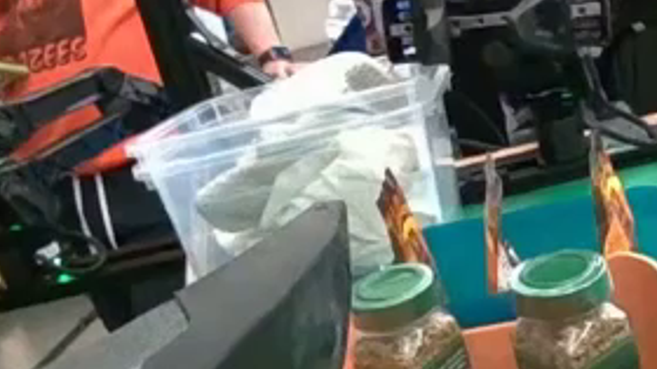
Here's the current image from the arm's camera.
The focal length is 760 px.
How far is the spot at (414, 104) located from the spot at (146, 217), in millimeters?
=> about 468 mm
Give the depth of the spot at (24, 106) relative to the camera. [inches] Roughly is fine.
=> about 36 in
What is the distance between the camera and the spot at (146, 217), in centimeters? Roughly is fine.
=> about 96 cm
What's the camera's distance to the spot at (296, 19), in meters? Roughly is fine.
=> about 4.94 m
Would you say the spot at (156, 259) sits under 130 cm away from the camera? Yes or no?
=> yes
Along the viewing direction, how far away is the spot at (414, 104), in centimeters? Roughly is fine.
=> about 59 cm
